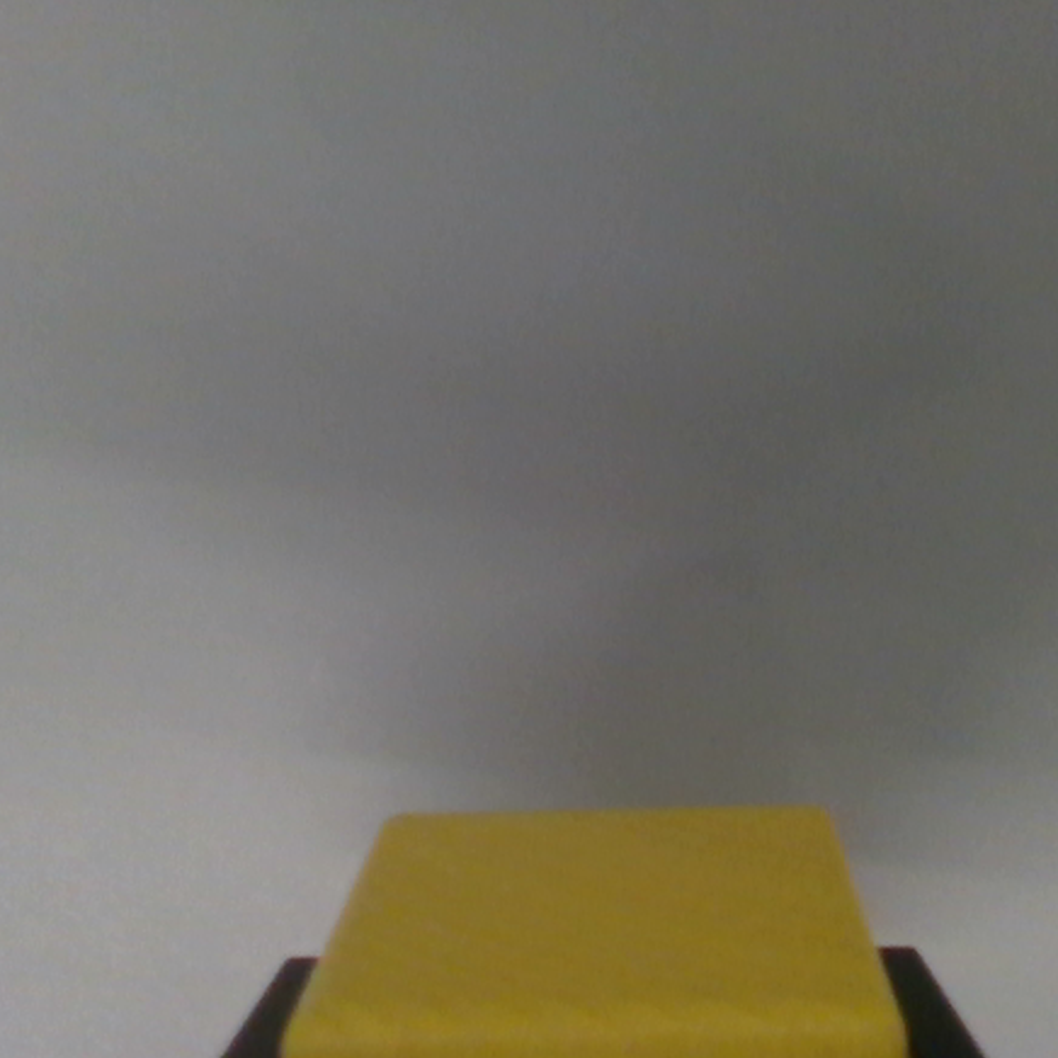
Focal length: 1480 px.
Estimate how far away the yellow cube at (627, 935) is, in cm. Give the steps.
Physical span ≈ 4.4 cm
Opposite edges: (333, 935), (869, 935)
Span in the image = 869 − 333 = 536 px
Depth = focal length × physical span / span in the image = 1480 × 4.4 / 536 = 12.1 cm
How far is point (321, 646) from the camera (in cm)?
17.7
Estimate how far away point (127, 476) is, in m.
0.175
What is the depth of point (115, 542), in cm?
17.6
